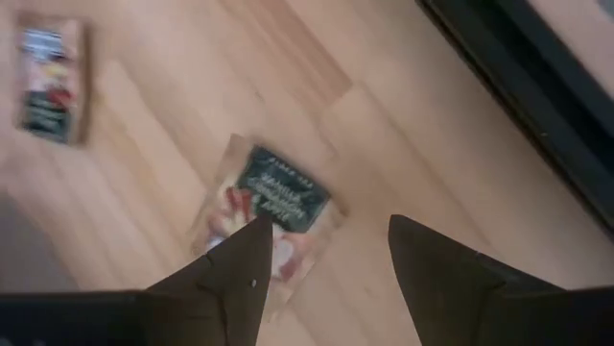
tcp to the black frame rail near (x=537, y=106) along the approach axis, how far
I need it in cm.
1.2

For alignment with the black frame rail near (x=537, y=106), would you move the gripper left or right?
right

